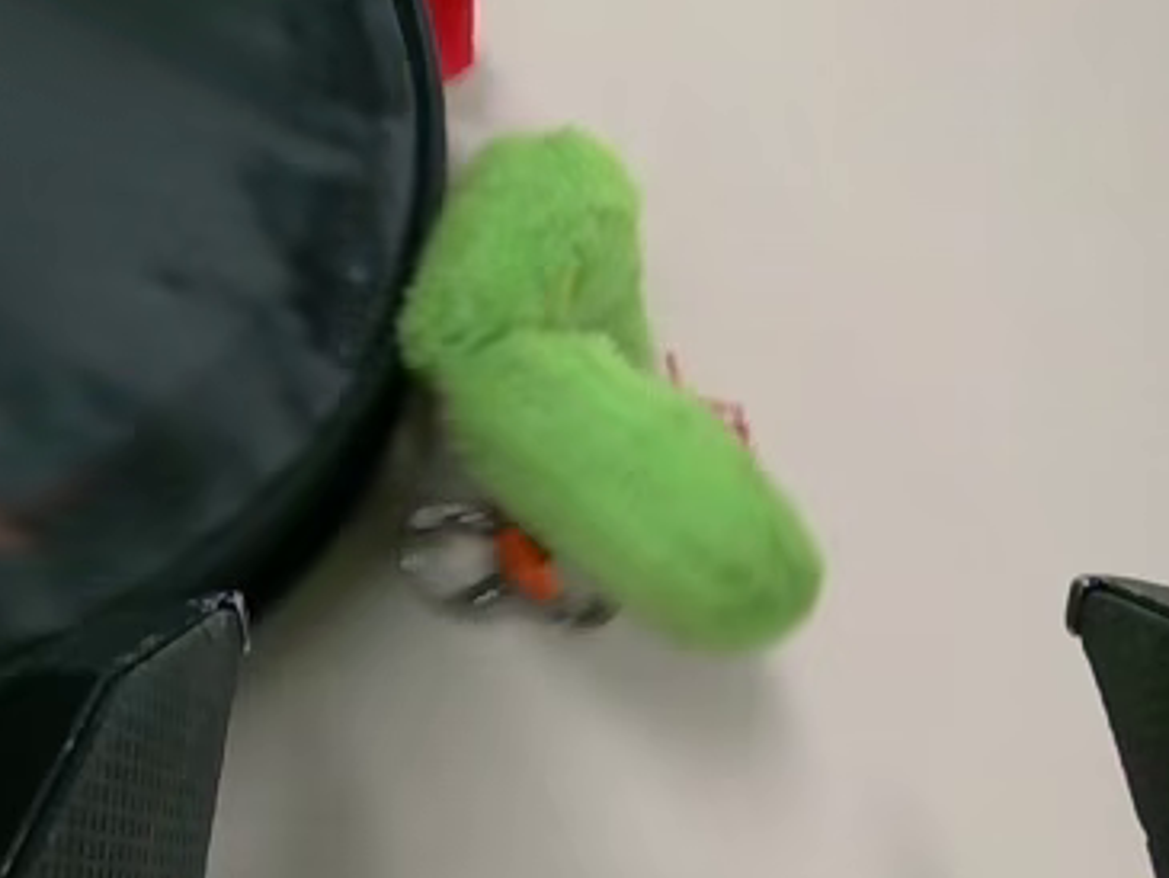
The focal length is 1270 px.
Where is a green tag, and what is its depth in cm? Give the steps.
Position in the image: (594, 411)
Edge pixels: (465, 164), (709, 648)
Size in the image = √((709 − 465)² + (648 − 164)²) = 542 px
Actual size ≈ 6.9 cm
Depth = focal length × actual size / size in the image = 1270 × 6.9 / 542 = 16.2 cm
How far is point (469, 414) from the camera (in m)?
0.152
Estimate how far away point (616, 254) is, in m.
0.162
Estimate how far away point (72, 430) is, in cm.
13.1
